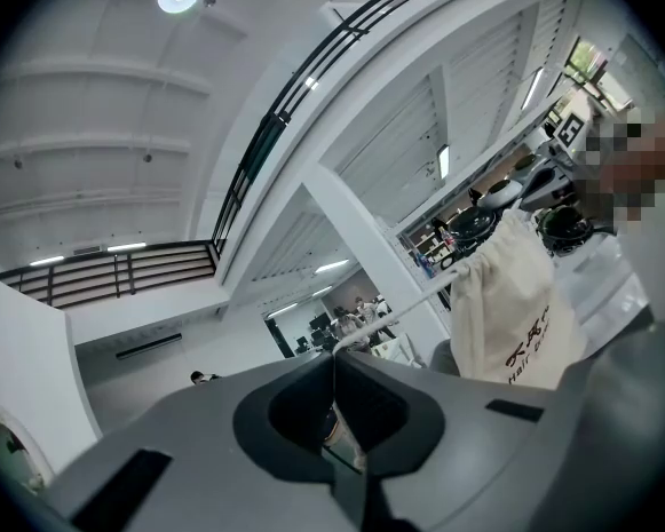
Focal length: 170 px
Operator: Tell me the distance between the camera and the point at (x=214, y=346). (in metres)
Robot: 2.88 m.
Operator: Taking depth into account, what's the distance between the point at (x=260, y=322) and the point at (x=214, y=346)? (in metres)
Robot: 1.26 m.
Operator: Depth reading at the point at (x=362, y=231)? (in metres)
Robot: 1.15 m.
